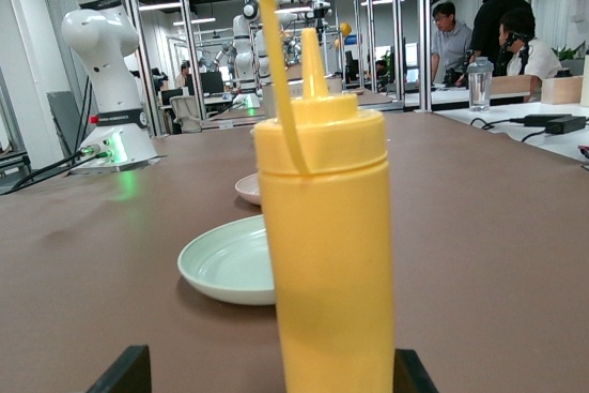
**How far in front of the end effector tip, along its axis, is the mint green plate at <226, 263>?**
Close to 27 cm.

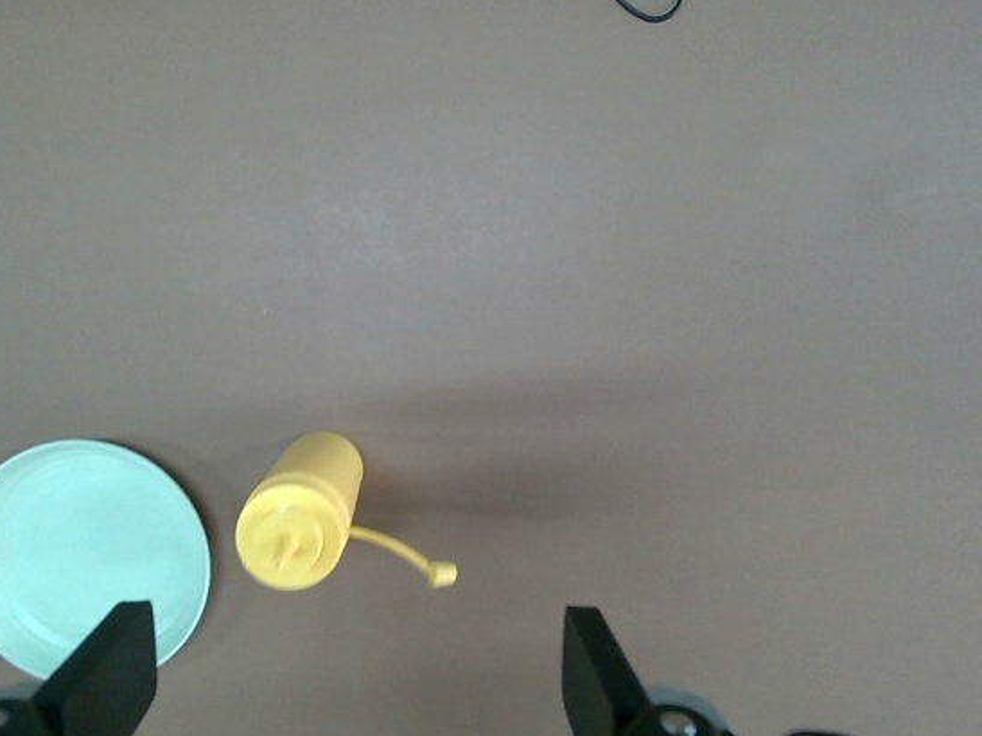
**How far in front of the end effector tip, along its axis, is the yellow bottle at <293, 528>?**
Close to 22 cm.

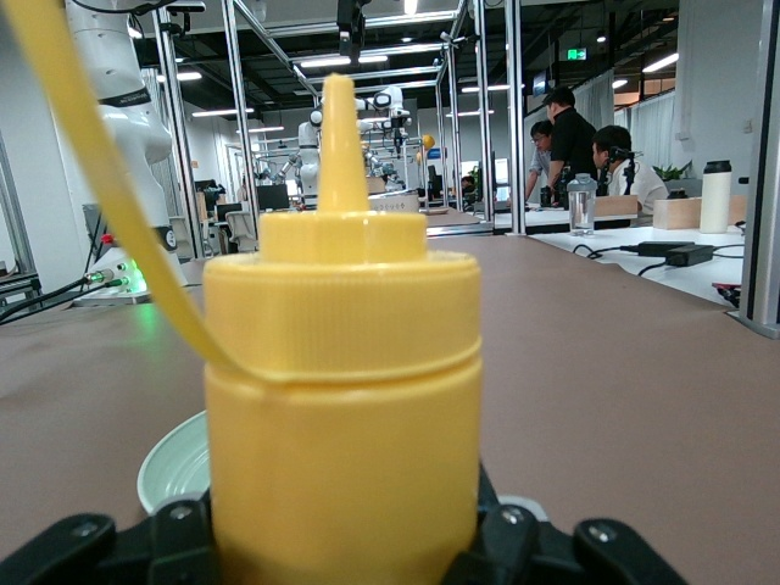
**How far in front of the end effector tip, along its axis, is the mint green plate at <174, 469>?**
Close to 14 cm.

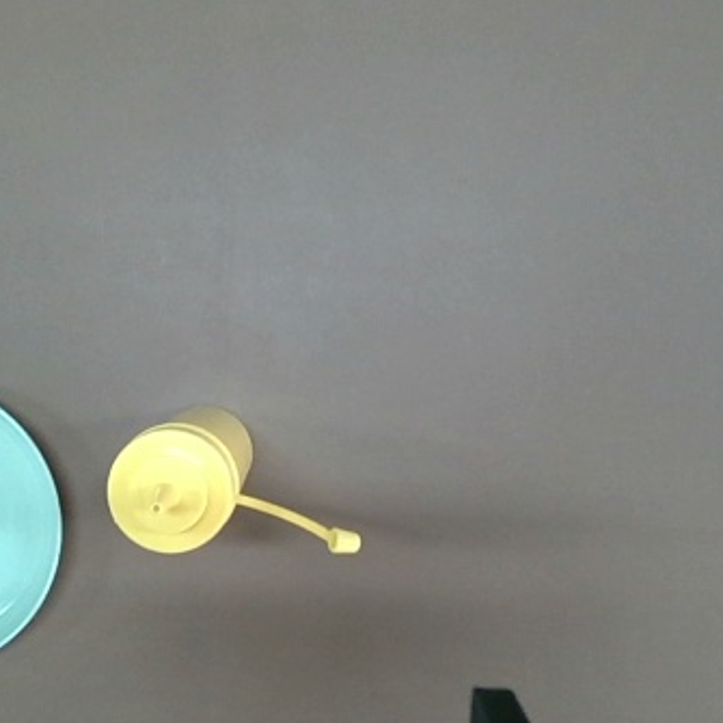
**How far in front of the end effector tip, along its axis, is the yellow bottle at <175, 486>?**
Close to 24 cm.

